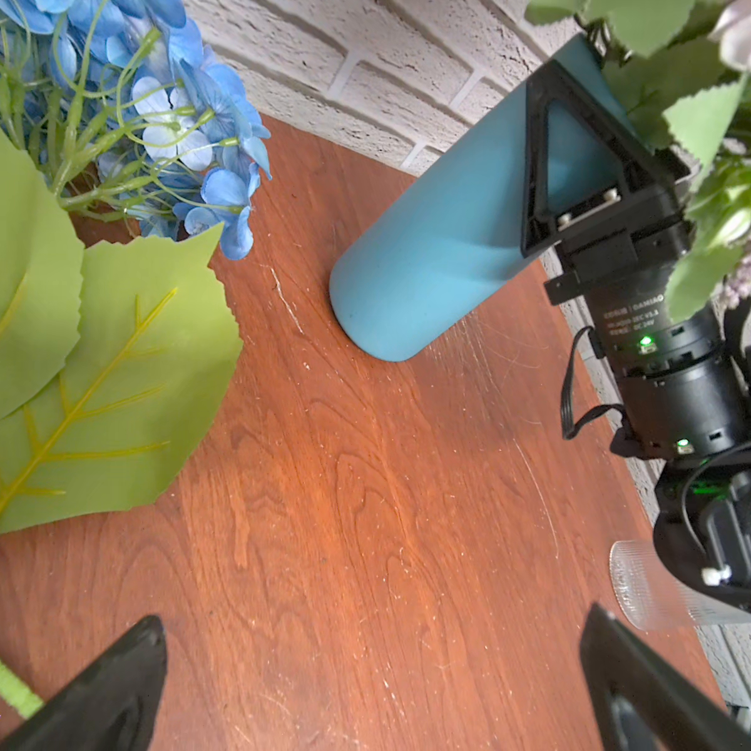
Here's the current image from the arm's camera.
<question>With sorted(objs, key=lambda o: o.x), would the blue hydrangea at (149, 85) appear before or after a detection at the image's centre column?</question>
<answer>before</answer>
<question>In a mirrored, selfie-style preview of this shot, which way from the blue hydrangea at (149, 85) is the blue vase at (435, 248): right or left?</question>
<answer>left</answer>
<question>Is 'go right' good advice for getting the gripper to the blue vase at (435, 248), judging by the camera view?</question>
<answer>yes</answer>
